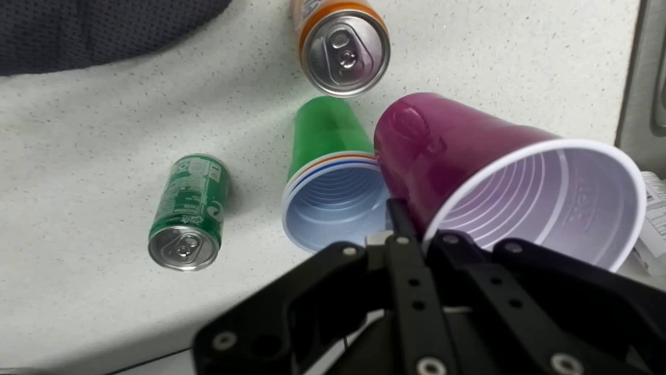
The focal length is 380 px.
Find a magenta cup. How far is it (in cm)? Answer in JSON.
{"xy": [565, 210], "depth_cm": 17.8}
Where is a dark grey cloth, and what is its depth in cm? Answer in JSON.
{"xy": [61, 34], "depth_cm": 24.5}
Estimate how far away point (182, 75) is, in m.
0.328
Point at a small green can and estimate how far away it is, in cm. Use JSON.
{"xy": [186, 229], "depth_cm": 30.4}
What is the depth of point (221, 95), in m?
0.344
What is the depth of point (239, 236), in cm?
46.4
